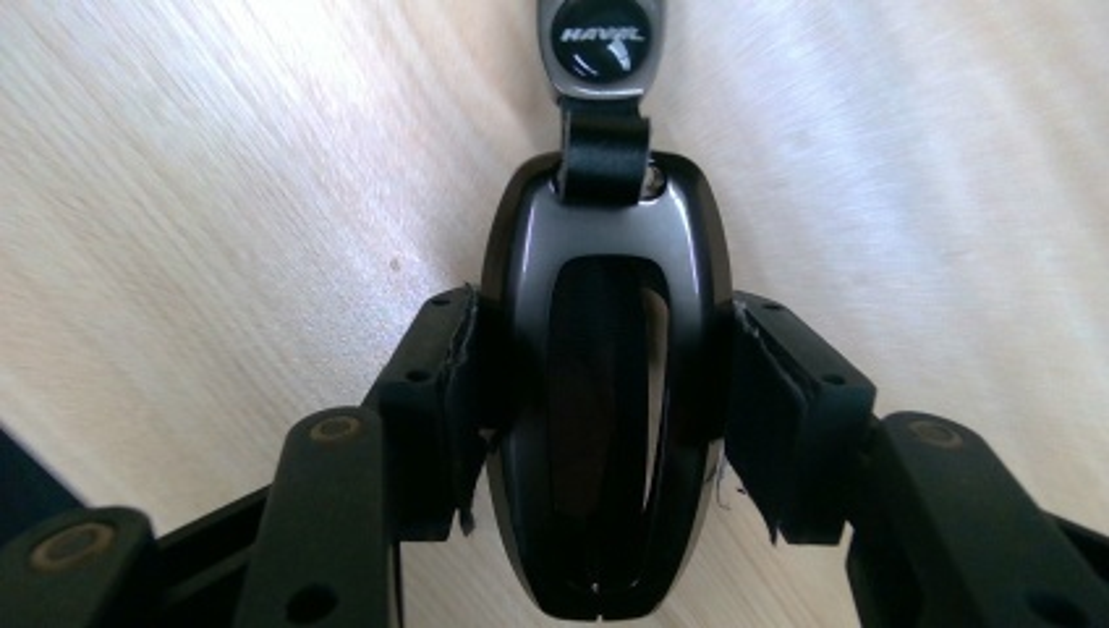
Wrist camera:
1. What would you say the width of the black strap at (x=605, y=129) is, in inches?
Edge to edge, the black strap at (x=605, y=129) spans 0.4 in.
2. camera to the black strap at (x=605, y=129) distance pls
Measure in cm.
The black strap at (x=605, y=129) is at a depth of 7.2 cm.
